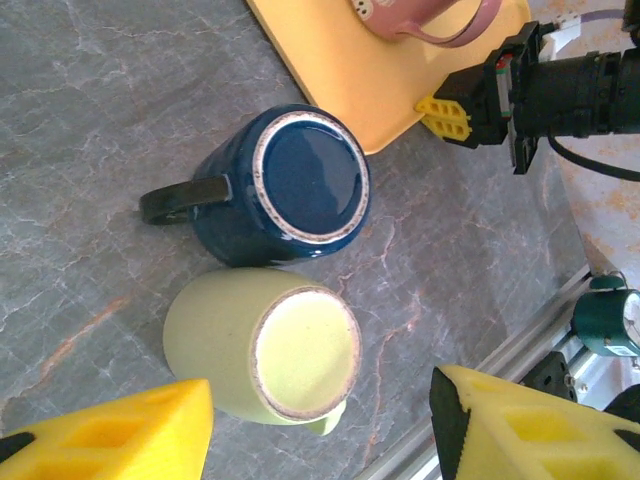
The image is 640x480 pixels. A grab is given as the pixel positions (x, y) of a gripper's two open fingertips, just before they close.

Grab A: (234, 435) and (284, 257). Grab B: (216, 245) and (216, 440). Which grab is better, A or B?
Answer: A

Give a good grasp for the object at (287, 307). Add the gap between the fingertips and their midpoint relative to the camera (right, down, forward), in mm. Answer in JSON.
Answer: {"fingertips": [[242, 439], [288, 255]], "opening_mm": 90, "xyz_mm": [-24, 50, 192]}

